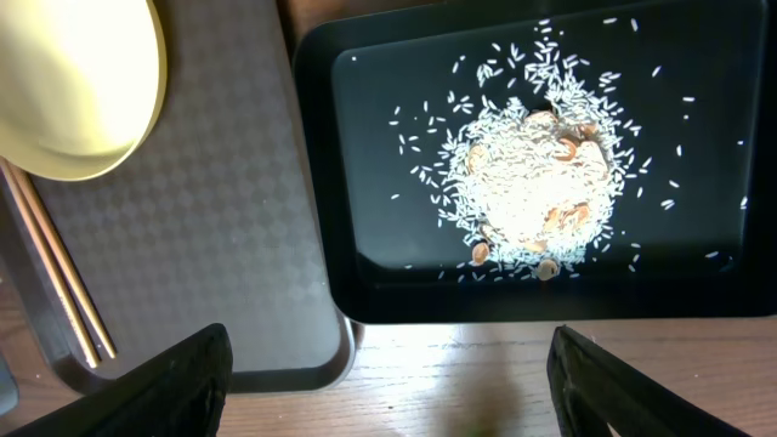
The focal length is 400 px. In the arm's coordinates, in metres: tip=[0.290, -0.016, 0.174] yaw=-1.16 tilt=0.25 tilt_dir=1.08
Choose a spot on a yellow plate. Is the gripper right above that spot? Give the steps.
Yellow plate: at (81, 46)
Going straight down, the gripper lands at: (428, 206)
Gap right in the picture ≈ -0.257 m
Gap up in the picture ≈ 0.110 m
Picture right, in the arm's axes = (cos(yaw), sin(yaw)) = (cos(-1.16), sin(-1.16)) = (0.399, -0.917)
Picture up, in the arm's axes = (-sin(yaw), cos(yaw)) = (0.917, 0.399)
Move = gap right · picture right + gap up · picture up = -0.257 · (0.399, -0.917) + 0.110 · (0.917, 0.399) = (-0.002, 0.280) m
New position = tip + move = (0.290, -0.016) + (-0.002, 0.280) = (0.288, 0.264) m
Distance to move = √((-0.002)² + 0.280²) = 0.280 m
Lined up (within 0.02 m)? 0.280 ≥ 0.02, so no
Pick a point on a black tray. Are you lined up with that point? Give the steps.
Black tray: at (373, 61)
Going straight down, the gripper lands at: (428, 206)
Gap right in the picture ≈ -0.038 m
Gap up in the picture ≈ 0.094 m
Picture right, in the arm's axes = (cos(yaw), sin(yaw)) = (cos(-1.16), sin(-1.16)) = (0.399, -0.917)
Picture up, in the arm's axes = (-sin(yaw), cos(yaw)) = (0.917, 0.399)
Move = gap right · picture right + gap up · picture up = -0.038 · (0.399, -0.917) + 0.094 · (0.917, 0.399) = (0.071, 0.072) m
New position = tip + move = (0.290, -0.016) + (0.071, 0.072) = (0.361, 0.056) m
Distance to move = √(0.071² + 0.072²) = 0.101 m
Lined up (within 0.02 m)? 0.101 ≥ 0.02, so no
